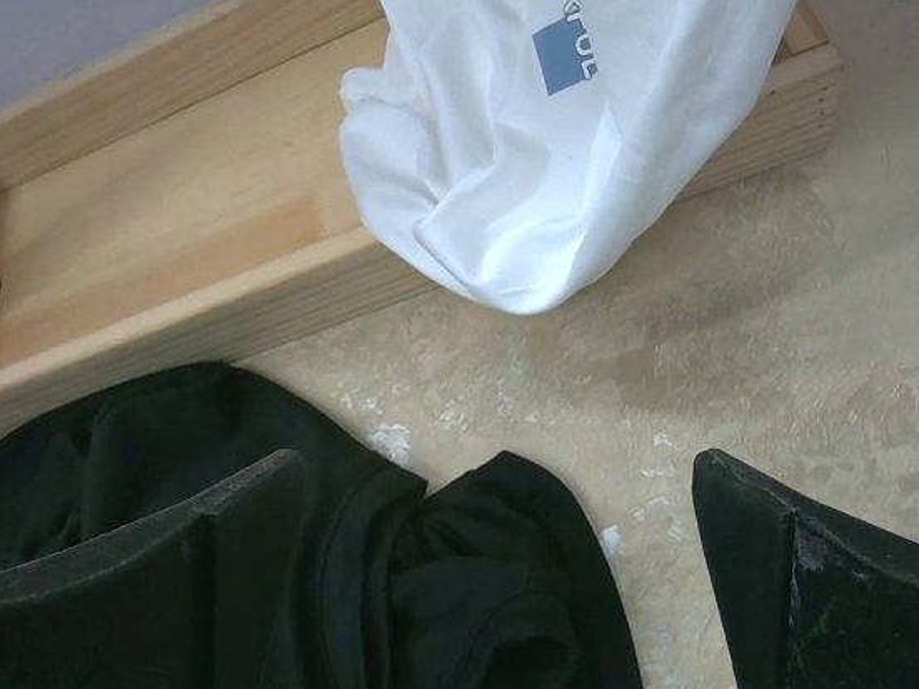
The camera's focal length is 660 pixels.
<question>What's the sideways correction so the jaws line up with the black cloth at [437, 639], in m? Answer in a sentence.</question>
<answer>The lateral shift required before the jaws line up with the black cloth at [437, 639] is 0.023 metres to the left.</answer>
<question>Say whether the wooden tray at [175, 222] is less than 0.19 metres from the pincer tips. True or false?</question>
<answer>False</answer>
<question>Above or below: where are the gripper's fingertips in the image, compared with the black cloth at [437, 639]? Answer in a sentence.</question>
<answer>In the image, the gripper's fingertips are above the black cloth at [437, 639].</answer>
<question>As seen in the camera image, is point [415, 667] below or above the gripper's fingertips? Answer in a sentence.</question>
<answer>In the camera image, point [415, 667] is below the gripper's fingertips.</answer>
